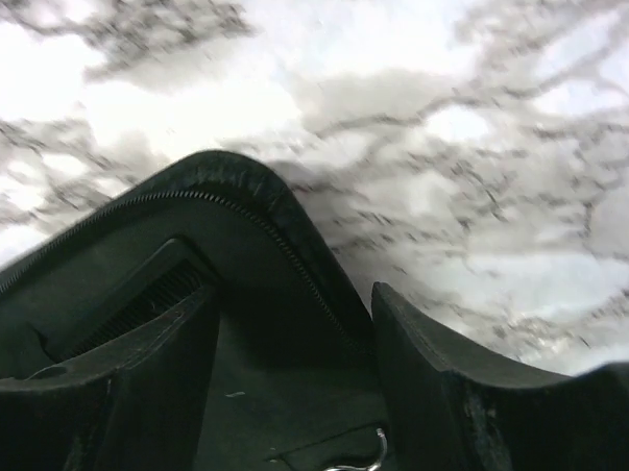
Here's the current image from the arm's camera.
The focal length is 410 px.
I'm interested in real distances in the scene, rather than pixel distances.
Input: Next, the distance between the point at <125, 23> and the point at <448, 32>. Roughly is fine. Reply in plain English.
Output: Straight-line distance, the point at <125, 23> to the point at <448, 32>: 123 mm.
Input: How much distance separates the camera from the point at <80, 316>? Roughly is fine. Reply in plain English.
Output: The point at <80, 316> appears at a camera distance of 167 mm.
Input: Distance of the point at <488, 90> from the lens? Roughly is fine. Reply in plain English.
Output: Relative to the camera, the point at <488, 90> sits at a depth of 141 mm.
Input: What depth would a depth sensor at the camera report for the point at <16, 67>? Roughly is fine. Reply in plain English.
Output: The point at <16, 67> appears at a camera distance of 172 mm.
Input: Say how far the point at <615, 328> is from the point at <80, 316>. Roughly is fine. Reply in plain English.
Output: The distance of the point at <615, 328> from the point at <80, 316> is about 206 mm.
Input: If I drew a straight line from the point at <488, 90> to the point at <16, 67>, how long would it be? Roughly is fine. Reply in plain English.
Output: The point at <488, 90> and the point at <16, 67> sit about 191 mm from each other.
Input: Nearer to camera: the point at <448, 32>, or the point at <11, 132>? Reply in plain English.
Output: Of the two, the point at <448, 32> and the point at <11, 132>, the one nearest the camera is the point at <448, 32>.
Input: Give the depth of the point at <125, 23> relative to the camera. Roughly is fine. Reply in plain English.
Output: The point at <125, 23> is at a depth of 160 mm.
